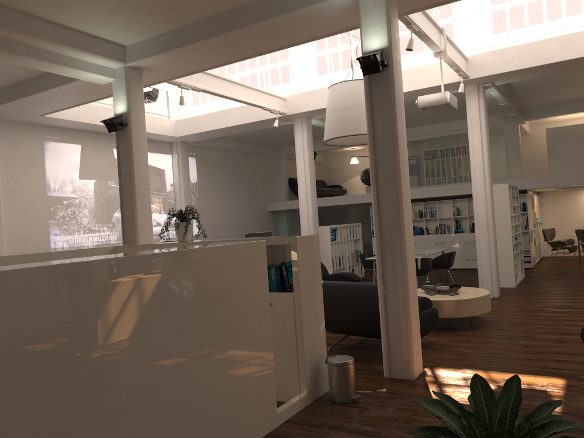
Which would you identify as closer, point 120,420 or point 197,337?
point 120,420

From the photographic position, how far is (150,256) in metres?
3.86

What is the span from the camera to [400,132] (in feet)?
21.1

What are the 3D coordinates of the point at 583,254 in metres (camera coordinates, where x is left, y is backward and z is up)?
(-11.42, -19.79, -1.37)

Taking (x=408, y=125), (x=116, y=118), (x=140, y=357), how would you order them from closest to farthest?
(x=140, y=357) → (x=116, y=118) → (x=408, y=125)

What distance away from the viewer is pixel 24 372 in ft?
9.73

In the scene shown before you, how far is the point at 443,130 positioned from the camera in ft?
60.8

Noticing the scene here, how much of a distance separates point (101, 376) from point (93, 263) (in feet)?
2.50

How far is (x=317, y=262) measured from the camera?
20.1ft

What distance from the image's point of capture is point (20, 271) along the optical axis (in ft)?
9.77

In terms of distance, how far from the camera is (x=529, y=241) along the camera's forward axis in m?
16.8

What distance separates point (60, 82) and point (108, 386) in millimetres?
7971

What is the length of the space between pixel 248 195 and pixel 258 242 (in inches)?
608

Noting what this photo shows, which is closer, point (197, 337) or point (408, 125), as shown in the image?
point (197, 337)

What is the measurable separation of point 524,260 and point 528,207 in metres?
1.80

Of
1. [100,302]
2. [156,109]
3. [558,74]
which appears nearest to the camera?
[100,302]

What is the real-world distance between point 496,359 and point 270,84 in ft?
35.7

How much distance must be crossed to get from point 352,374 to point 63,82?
775 cm

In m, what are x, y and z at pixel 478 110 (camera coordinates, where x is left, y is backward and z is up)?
(-4.34, -11.80, 2.53)

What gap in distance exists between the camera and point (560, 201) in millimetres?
20156

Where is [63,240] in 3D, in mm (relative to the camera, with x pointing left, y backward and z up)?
(5982, -13213, -574)

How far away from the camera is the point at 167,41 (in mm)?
8266

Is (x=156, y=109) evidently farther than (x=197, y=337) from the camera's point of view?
Yes
